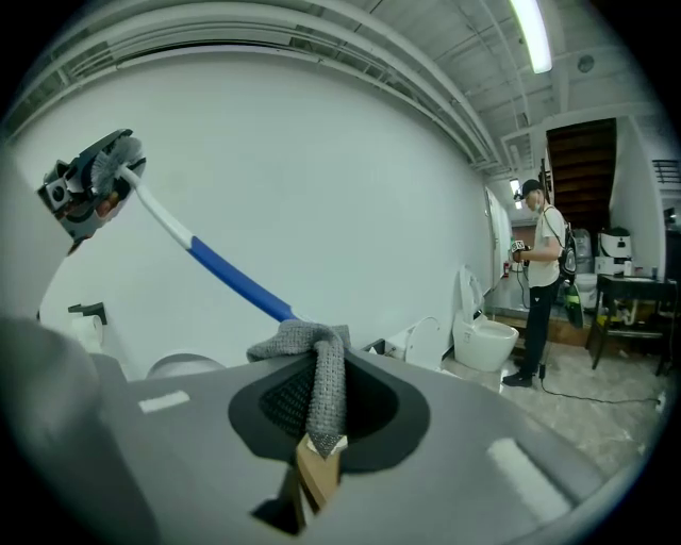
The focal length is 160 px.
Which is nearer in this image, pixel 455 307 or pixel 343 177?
pixel 343 177

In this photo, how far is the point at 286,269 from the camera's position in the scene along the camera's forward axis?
2.191 feet

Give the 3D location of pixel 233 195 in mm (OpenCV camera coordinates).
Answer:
(-426, -297, 553)

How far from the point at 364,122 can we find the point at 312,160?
0.579 meters

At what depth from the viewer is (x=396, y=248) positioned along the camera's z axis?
0.992 metres

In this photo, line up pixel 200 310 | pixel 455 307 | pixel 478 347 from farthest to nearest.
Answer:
pixel 455 307
pixel 478 347
pixel 200 310

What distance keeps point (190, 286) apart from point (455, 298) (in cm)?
203.7

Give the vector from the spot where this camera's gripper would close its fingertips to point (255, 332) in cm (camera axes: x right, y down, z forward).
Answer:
(-33.0, 20.8, 48.1)

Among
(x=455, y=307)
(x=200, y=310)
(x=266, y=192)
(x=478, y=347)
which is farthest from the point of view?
(x=455, y=307)

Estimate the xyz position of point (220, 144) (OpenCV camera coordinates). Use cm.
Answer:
(-51.4, -54.3, 50.1)

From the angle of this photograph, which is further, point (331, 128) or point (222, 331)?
point (331, 128)

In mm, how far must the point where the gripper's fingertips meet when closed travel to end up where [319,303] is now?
647

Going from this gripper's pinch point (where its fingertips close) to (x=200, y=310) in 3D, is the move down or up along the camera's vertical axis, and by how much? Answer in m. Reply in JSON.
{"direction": "down", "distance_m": 0.105}

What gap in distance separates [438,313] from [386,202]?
105.7 cm

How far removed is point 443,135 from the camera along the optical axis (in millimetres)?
1446

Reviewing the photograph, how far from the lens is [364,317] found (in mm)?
864

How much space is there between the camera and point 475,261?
171.0 centimetres

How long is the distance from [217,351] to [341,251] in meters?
0.701

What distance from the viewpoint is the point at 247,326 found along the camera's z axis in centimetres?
57.3

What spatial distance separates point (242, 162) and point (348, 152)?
1.924 ft

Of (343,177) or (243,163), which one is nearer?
(243,163)

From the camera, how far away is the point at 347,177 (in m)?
0.820

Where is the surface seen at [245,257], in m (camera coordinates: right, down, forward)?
(-0.369, -0.045, 0.583)

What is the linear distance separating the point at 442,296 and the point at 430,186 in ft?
3.239

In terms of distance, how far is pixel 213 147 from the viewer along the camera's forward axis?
488 millimetres

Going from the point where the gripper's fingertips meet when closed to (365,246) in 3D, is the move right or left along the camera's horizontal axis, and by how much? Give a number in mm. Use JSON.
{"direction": "right", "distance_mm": 155}

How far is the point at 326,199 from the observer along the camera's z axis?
759 millimetres
